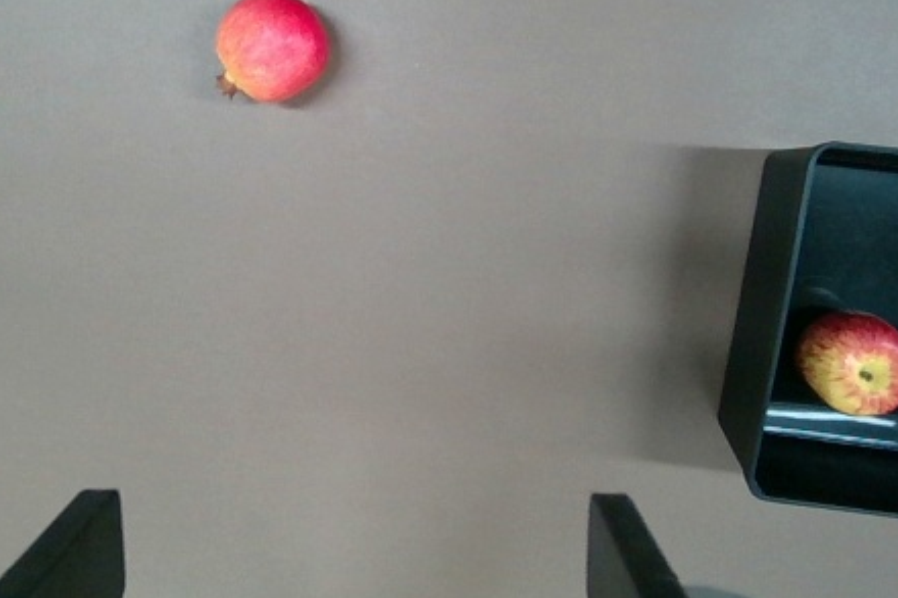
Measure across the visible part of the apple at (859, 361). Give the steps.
Real span ~ 6.9 cm
Edge pixels: (824, 402), (890, 327)
Span in the image = sqrt((890 - 824)**2 + (402 - 327)**2) = 100 px
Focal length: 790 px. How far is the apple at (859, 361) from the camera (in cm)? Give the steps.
Depth = focal length * real span / span in the image = 790 * 6.9 / 100 = 54.5 cm
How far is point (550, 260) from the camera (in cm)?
61.8
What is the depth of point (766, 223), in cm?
56.6
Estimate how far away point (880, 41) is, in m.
0.572
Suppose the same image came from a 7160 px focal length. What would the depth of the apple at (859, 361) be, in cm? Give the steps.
Depth = focal length * real span / span in the image = 7160 * 6.9 / 100 = 494.0 cm
